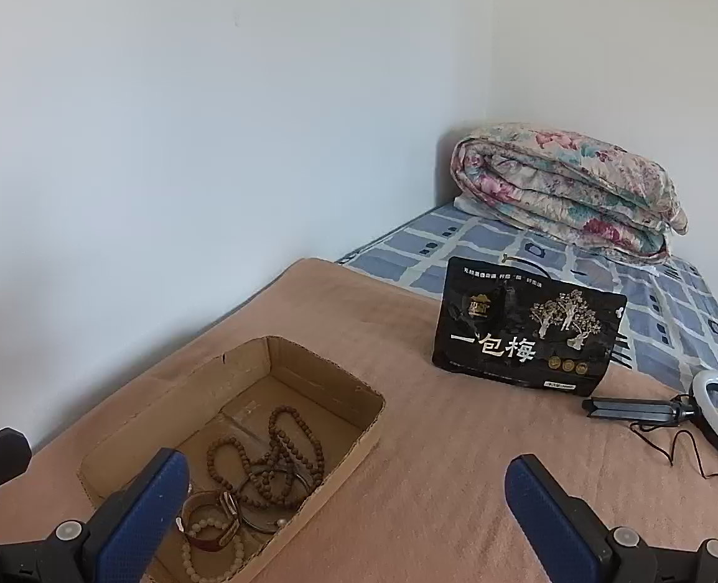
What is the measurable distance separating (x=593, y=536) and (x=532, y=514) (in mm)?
24

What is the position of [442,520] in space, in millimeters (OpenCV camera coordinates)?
(78, 204, 295)

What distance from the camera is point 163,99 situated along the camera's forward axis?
37.4cm

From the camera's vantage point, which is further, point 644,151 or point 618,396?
point 644,151

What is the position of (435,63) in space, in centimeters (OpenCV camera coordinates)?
(21.5, -64.7, 92.2)

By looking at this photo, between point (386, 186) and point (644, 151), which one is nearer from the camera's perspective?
point (386, 186)

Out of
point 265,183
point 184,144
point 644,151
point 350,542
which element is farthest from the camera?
point 644,151

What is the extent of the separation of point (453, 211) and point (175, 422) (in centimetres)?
104.6

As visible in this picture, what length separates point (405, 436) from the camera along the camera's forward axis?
1.264 ft

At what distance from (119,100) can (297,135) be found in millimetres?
318

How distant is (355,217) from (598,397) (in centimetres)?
59.8

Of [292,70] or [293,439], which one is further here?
[292,70]

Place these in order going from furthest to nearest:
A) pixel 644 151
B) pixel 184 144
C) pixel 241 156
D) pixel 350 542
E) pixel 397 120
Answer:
pixel 644 151 > pixel 397 120 > pixel 241 156 > pixel 184 144 > pixel 350 542

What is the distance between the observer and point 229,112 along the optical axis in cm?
46.6

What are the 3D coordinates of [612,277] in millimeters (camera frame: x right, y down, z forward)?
(667, -58, 850)

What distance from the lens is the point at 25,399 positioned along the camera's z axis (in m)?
0.302

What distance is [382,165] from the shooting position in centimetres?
86.2

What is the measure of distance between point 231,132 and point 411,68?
568 millimetres

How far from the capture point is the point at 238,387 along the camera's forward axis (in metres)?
0.405

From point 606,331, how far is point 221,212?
21.18 inches

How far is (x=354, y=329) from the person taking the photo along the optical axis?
55.1 centimetres

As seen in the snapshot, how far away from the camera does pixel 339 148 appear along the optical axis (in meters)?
0.703

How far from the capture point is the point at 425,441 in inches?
14.94
